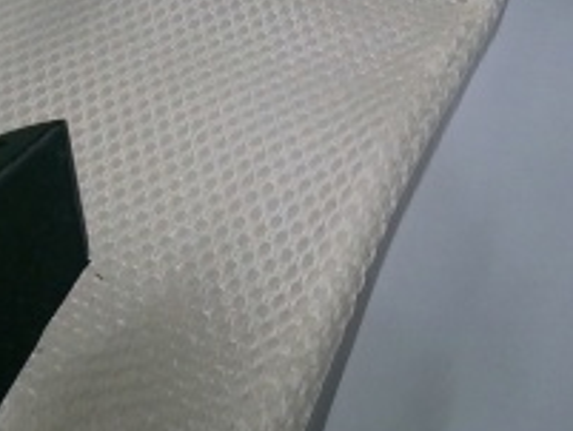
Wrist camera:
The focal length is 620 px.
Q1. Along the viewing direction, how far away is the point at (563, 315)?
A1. 13.5 cm

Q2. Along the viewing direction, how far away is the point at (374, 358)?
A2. 13.2 cm

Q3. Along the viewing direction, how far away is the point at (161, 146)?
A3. 14.4 cm

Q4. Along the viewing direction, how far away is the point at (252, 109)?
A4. 14.9 cm

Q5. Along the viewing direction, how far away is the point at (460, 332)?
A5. 13.4 cm

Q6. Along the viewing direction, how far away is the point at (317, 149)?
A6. 14.4 cm

